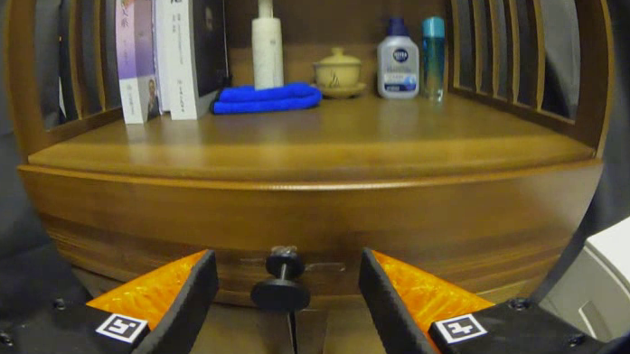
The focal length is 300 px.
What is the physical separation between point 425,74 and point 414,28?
116 mm

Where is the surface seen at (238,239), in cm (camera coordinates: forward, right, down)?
(18.5, -4.9, 4.8)

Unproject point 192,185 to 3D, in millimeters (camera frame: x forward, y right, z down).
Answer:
(173, -75, 8)

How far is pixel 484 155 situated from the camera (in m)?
0.187

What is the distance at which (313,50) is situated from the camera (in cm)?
45.2

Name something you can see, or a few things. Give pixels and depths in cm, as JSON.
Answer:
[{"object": "teal bottle", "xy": [432, 57], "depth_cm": 37.9}, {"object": "white pump bottle", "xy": [267, 39], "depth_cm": 35.5}, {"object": "saucer", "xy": [339, 94], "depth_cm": 40.1}, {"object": "wooden countertop", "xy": [324, 141], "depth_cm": 23.2}, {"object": "folded blue cloth", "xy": [266, 97], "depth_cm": 34.2}]

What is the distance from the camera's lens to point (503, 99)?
31.8 cm

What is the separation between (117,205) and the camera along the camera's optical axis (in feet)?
0.594

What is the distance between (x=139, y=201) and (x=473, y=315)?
20.2 cm

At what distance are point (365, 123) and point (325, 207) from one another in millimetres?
142

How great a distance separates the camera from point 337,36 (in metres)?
0.441

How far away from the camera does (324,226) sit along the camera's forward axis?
17.9 centimetres

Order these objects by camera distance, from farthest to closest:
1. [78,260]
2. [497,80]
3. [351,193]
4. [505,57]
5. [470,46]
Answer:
[470,46], [497,80], [505,57], [78,260], [351,193]

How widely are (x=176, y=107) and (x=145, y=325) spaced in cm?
30.7

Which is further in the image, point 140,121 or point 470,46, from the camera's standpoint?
point 470,46

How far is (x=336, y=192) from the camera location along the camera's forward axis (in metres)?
0.170

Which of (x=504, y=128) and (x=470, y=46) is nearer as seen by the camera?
(x=504, y=128)

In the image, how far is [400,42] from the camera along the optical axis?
365mm
